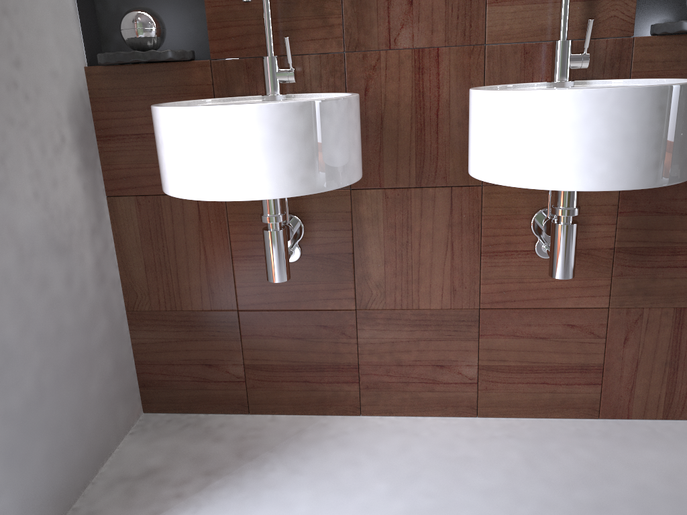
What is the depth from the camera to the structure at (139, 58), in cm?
141.0
